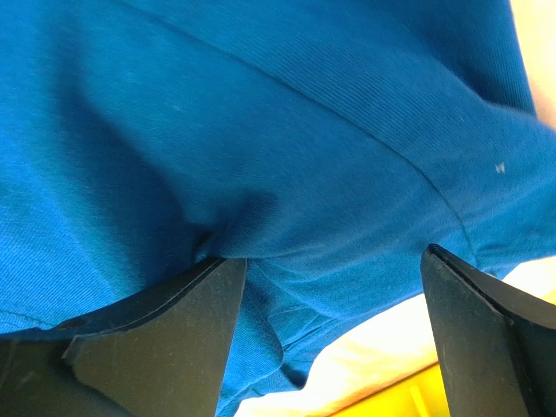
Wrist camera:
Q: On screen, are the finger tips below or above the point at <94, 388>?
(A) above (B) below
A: A
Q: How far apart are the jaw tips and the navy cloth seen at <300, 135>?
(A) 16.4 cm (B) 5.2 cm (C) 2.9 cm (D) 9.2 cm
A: B
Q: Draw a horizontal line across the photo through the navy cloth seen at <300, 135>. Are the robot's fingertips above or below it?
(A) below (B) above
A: A
